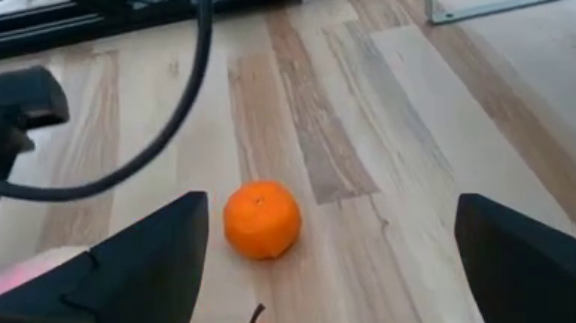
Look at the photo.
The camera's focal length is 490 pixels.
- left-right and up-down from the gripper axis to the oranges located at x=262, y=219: Left 26 millimeters, then down 79 millimeters
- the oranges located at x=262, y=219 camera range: 258 millimeters
